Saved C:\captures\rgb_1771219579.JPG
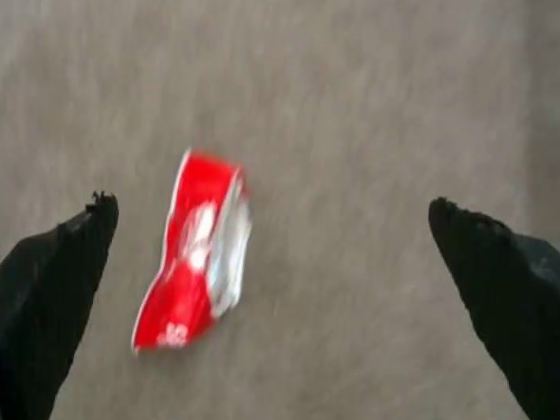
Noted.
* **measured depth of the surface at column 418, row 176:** 19 inches
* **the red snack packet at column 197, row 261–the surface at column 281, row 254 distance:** 4 inches
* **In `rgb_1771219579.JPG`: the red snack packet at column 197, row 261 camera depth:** 13 inches
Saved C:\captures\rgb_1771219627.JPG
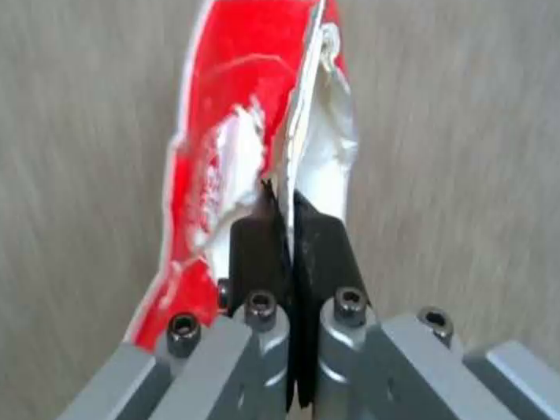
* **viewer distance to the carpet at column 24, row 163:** 10 inches
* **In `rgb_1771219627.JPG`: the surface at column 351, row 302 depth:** 4 inches
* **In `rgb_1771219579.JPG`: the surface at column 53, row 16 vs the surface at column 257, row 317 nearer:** the surface at column 257, row 317
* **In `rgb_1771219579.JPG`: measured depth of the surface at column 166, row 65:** 18 inches
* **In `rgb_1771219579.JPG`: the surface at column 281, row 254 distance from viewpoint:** 16 inches
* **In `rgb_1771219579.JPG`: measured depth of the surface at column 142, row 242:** 15 inches
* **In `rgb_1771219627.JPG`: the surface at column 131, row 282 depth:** 9 inches
